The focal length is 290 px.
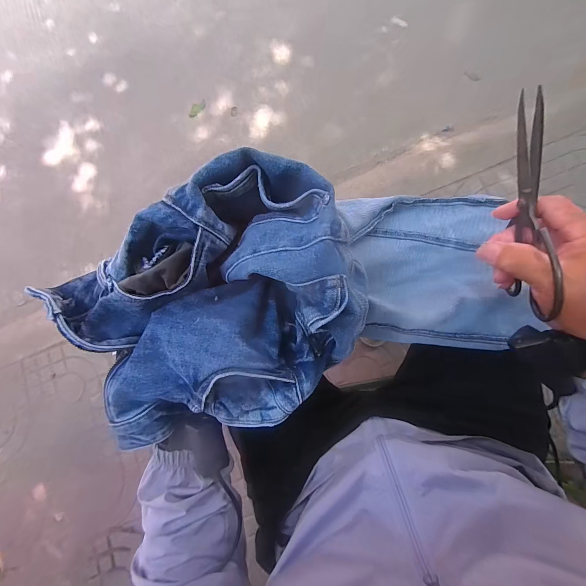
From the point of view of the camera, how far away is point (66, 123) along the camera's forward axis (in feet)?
3.837

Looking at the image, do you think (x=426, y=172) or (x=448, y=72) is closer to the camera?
(x=426, y=172)

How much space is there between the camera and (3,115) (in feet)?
3.922

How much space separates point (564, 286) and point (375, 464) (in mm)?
243

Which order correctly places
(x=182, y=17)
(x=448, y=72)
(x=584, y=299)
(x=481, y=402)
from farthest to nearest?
(x=182, y=17)
(x=448, y=72)
(x=481, y=402)
(x=584, y=299)

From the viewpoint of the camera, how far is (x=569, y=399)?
0.971 ft

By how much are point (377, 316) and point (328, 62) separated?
1.222 metres

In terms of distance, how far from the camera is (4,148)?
1.169 meters

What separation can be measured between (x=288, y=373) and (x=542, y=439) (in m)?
0.385

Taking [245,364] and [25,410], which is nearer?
[245,364]

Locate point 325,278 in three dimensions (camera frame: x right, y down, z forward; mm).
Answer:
(27, -12, 237)

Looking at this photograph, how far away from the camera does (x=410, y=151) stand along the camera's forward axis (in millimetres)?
1034

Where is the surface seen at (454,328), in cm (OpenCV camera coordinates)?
(19.9, 4.4, 35.4)

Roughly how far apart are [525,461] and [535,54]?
4.384 ft

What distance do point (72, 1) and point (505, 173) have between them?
1.862 metres

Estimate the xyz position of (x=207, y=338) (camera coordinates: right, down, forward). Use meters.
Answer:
(-0.077, 0.041, 0.258)

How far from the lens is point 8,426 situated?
0.936 meters

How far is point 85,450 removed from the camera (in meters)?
0.904

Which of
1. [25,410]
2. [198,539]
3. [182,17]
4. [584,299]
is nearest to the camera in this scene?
[584,299]

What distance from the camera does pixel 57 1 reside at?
4.047 feet

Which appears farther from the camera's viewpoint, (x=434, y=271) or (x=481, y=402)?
(x=481, y=402)

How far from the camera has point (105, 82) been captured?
112.8 centimetres

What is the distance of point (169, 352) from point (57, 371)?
0.962m
